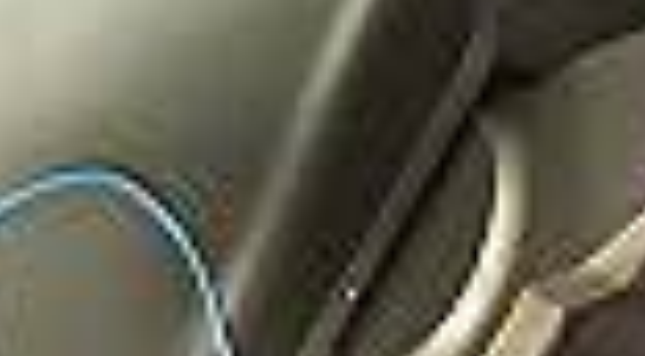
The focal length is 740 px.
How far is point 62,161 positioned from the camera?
0.873 ft

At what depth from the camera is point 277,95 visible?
287 millimetres

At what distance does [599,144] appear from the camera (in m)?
0.220

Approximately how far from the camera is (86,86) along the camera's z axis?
264mm

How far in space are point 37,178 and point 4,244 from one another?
27mm

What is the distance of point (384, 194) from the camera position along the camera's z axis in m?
0.268

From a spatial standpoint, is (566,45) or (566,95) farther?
(566,45)

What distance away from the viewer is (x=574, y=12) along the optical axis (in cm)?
34.8

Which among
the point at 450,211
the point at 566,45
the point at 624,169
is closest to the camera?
the point at 624,169

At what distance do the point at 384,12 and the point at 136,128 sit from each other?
105mm

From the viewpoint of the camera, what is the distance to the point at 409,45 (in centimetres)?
27.9

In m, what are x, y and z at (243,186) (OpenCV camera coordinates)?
(-0.031, 0.003, 0.289)

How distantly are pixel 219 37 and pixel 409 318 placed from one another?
12.3cm

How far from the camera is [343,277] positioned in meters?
0.271

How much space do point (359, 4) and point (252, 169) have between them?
0.251 ft

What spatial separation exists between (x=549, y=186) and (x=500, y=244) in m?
0.023

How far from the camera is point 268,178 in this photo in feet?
0.955

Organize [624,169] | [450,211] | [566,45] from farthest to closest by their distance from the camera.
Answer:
[566,45] → [450,211] → [624,169]

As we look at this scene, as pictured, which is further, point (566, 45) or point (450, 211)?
point (566, 45)

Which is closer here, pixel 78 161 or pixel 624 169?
pixel 624 169

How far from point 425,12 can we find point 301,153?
70mm

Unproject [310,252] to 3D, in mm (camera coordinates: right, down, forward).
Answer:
(-5, 28, 283)

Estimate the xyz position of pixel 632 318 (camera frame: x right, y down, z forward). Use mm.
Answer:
(94, 43, 235)
